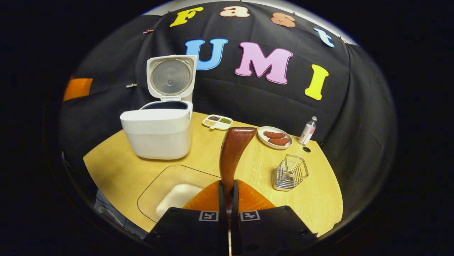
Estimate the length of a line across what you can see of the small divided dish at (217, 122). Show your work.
Real size ≈ 16.6 cm
Edges: (203, 121), (231, 124)
Size in the image = sqrt((231 - 203)^2 + (124 - 121)^2) = 28 px
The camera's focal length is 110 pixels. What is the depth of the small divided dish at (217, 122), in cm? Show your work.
Depth = focal length * real size / size in the image = 110 * 16.6 / 28 = 65.2 cm
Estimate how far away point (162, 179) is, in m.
0.267
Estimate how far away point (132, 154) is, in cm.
31.9
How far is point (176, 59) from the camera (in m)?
0.345
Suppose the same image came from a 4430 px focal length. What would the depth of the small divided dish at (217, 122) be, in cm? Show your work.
Depth = focal length * real size / size in the image = 4430 * 16.6 / 28 = 2626.4 cm
